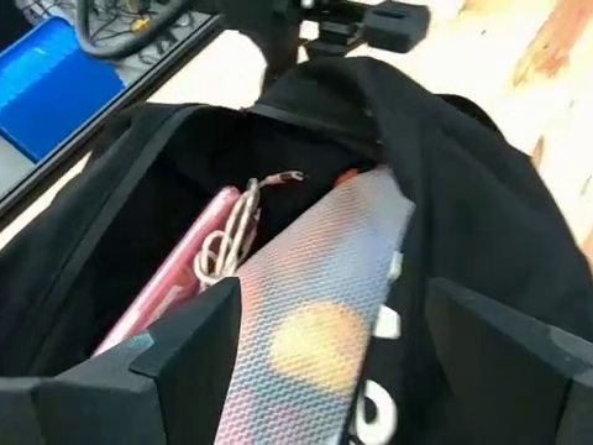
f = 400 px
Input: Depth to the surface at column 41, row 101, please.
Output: About 130.9 cm.
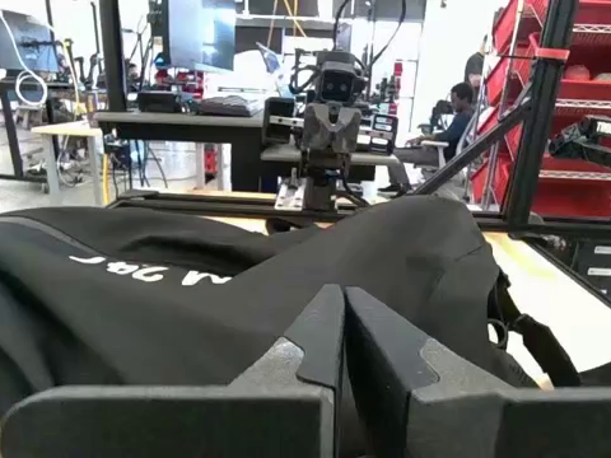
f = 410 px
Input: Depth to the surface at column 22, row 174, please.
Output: About 347.9 cm.
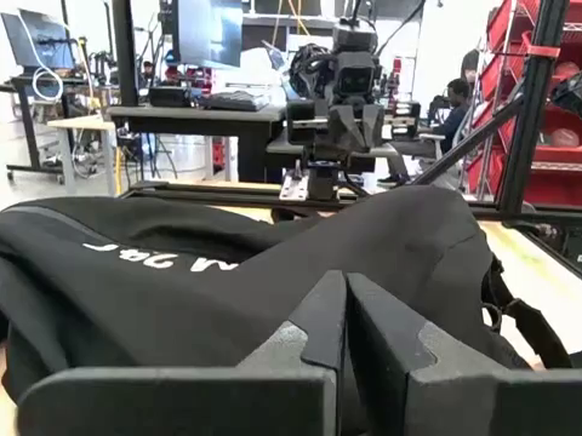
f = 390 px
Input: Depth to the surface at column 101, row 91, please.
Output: About 355.5 cm.
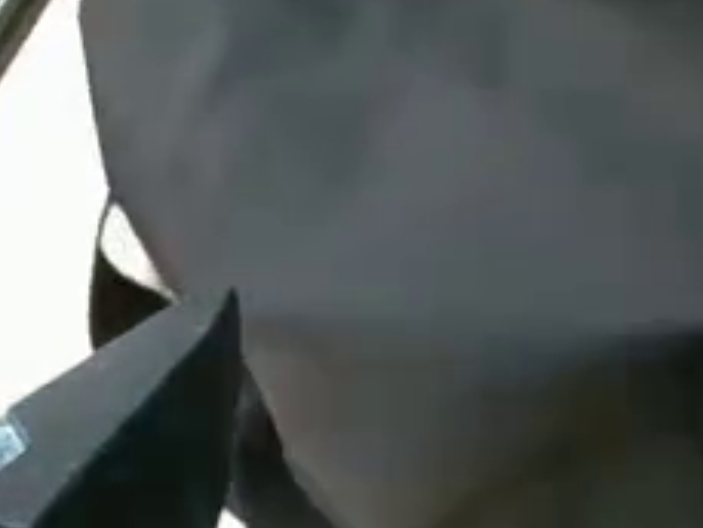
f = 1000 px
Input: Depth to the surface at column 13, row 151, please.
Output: About 46.0 cm.
